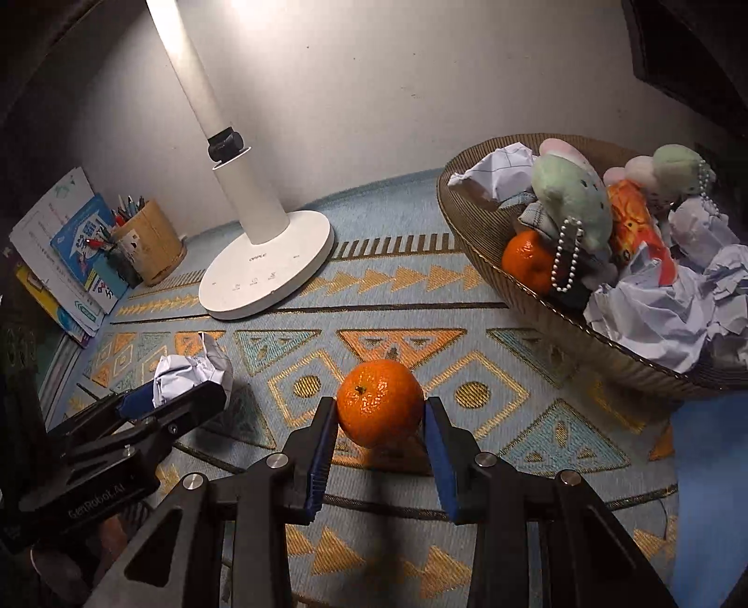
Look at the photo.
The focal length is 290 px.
In the photo, does the orange mandarin lie right or left of the paper ball? Answer: Right.
At a 70 mm opening, is the orange mandarin narrow enough for the gripper fingers? Answer: Yes.
